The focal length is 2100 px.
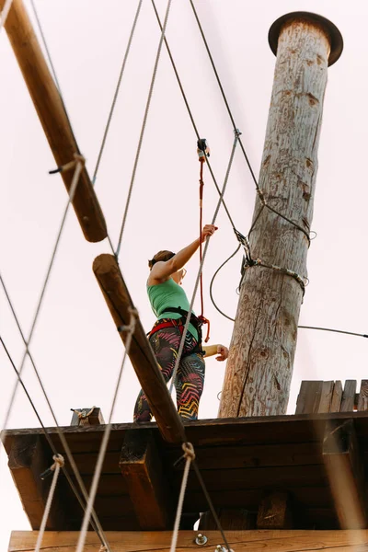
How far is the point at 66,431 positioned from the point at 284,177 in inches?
145

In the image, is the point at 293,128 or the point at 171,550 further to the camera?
the point at 293,128

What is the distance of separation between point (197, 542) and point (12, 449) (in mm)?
838

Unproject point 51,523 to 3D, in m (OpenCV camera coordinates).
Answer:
(-0.54, 1.01, 8.57)

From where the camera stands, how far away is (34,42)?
655cm

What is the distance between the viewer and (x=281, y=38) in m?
13.3

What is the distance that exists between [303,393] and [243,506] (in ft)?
3.68

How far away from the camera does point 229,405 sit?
32.1 ft

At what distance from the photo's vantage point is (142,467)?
313 inches

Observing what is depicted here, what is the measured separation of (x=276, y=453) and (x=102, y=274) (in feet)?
5.57

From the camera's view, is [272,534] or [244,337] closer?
[272,534]

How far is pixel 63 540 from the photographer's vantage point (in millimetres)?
8453

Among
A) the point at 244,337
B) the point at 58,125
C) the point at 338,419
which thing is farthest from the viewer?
the point at 244,337

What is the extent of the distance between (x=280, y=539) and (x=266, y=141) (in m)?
4.56

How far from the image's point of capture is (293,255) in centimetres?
1098

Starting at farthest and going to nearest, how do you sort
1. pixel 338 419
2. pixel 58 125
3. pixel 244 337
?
pixel 244 337 → pixel 338 419 → pixel 58 125

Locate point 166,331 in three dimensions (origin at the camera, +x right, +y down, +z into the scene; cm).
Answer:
(-9, 27, 1029)

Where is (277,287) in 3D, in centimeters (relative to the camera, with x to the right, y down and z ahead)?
(47, 6, 1062)

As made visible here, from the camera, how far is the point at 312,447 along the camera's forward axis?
808 cm

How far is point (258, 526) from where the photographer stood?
8.25m

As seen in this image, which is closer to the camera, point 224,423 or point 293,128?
point 224,423

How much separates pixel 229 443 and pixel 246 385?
5.41 feet

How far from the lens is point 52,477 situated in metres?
8.59
